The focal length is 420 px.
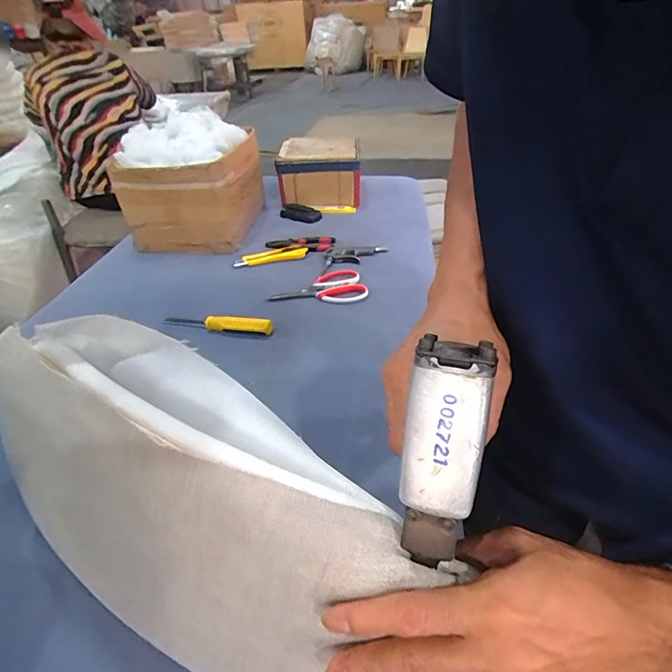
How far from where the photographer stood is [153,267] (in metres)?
0.894

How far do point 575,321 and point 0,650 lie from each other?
1.756 feet

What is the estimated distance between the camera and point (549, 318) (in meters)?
0.265

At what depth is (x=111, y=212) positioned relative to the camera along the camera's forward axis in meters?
2.010

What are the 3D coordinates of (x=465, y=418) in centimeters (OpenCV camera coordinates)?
(6.6, 4.2, 21.5)

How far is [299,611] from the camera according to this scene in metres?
0.257

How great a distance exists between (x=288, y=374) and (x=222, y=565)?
0.382 meters

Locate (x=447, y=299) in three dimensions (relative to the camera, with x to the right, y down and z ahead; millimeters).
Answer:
(80, -26, 305)

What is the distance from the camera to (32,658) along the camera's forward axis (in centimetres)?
36.7

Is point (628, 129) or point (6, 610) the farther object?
point (6, 610)

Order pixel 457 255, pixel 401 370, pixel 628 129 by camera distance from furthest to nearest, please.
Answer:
pixel 457 255
pixel 401 370
pixel 628 129

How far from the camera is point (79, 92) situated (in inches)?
59.57

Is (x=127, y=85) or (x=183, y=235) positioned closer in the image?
(x=183, y=235)

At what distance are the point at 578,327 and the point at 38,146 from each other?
2555mm

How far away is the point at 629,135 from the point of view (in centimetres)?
18.1

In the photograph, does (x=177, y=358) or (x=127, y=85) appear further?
(x=127, y=85)

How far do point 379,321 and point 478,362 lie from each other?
535 mm

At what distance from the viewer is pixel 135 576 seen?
1.068 feet

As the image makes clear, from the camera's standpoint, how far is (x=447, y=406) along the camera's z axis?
8.50 inches

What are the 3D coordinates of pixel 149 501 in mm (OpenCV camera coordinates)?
(-123, 110, 280)

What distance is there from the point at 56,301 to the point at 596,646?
3.147 ft

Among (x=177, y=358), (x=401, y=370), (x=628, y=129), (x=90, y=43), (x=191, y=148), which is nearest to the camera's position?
(x=628, y=129)

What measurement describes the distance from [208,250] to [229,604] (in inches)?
31.26
